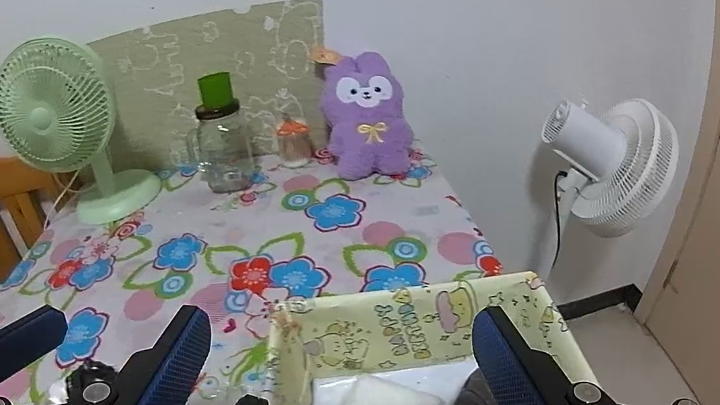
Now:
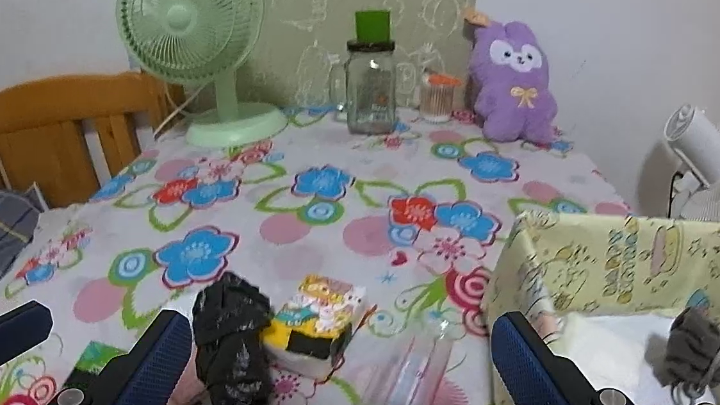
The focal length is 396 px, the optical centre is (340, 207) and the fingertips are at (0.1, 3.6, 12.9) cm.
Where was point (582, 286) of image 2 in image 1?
[367, 351]
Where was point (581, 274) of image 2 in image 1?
[361, 343]
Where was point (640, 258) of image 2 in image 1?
[425, 321]
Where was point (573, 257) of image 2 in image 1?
[345, 331]
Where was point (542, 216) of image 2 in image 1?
[298, 304]
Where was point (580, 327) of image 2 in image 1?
[362, 391]
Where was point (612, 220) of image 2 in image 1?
[380, 293]
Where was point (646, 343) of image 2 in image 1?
[456, 392]
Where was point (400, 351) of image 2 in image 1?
out of view
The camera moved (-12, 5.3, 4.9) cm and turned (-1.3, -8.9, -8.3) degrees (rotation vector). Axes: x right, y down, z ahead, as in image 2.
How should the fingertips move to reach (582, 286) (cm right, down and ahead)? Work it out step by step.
In image 1: (367, 351)
Lens distortion: too large to triangulate
Depth by eye ≈ 23.4 cm
Right of the camera ≈ 16.9 cm
Down from the camera ≈ 5.5 cm
From the fingertips = (right, down, depth) − fingertips = (16.9, 5.5, 23.4) − (0.1, 3.6, 12.9) = (16.8, 1.9, 10.5) cm
Between the fingers? no
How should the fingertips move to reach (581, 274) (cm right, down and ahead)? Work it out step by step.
In image 1: (361, 343)
Lens distortion: too large to triangulate
Depth by eye ≈ 23.0 cm
Right of the camera ≈ 16.4 cm
Down from the camera ≈ 4.6 cm
From the fingertips = (right, down, depth) − fingertips = (16.4, 4.6, 23.0) − (0.1, 3.6, 12.9) = (16.3, 1.0, 10.1) cm
Between the fingers? no
